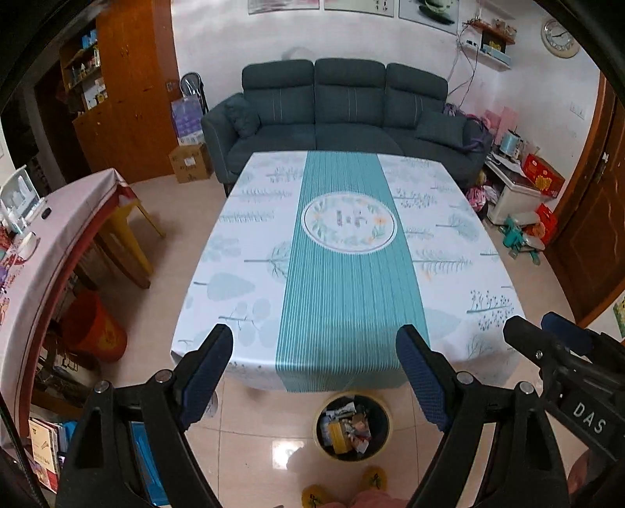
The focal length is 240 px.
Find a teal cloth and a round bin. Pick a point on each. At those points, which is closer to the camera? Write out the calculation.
Teal cloth: pixel (346, 307), depth ≈ 37.1 cm
Round bin: pixel (378, 415), depth ≈ 66.4 cm
Comparison: 37.1 < 66.4
Closer to the camera: teal cloth
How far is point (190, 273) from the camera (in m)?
1.25
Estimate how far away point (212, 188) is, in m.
1.80
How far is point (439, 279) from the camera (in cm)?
40.0
